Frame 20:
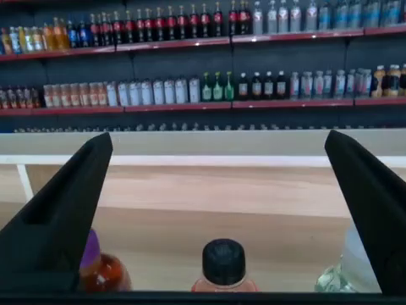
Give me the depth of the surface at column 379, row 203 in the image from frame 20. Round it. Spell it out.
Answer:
nine centimetres
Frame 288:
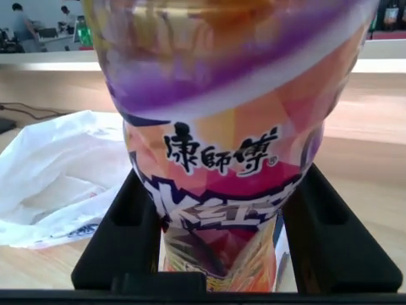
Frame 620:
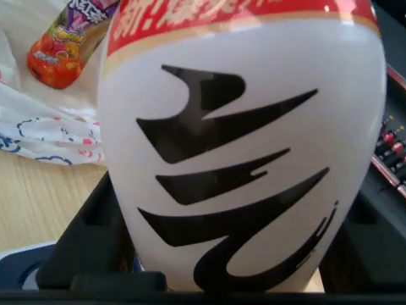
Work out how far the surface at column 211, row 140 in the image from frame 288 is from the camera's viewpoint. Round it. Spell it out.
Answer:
six centimetres
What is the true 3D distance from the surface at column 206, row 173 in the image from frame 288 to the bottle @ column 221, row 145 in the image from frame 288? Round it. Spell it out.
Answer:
one centimetre
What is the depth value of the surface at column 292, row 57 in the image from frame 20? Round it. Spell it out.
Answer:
one hundred eighty-seven centimetres
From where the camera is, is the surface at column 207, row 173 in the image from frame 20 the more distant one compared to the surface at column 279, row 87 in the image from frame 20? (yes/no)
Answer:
no
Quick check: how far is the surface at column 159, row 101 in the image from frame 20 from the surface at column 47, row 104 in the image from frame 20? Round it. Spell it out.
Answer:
eighty-nine centimetres
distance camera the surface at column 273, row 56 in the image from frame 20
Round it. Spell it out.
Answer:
one hundred eighty-nine centimetres
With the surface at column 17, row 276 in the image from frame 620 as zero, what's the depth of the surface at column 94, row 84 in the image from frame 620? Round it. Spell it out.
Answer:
twenty-four centimetres
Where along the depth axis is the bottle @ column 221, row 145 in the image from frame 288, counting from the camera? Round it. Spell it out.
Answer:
six centimetres
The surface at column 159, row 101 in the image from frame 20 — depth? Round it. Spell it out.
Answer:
two hundred two centimetres
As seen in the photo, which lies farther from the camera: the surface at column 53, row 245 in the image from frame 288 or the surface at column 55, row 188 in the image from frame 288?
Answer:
the surface at column 55, row 188 in the image from frame 288
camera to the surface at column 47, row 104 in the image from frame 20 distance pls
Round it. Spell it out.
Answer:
two hundred twelve centimetres
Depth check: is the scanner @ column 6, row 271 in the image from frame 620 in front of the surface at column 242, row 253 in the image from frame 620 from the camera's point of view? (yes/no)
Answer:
no
